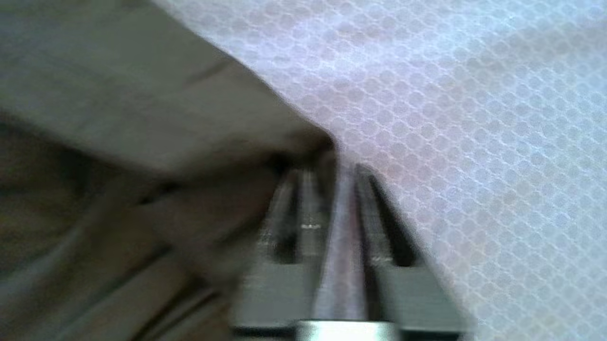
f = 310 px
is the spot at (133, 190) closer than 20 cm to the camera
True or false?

True

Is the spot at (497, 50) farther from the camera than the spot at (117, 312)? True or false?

True

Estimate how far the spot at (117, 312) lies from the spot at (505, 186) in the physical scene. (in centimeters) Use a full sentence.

The straight-line distance between the spot at (505, 186) and the spot at (117, 312) is 18.1 cm.

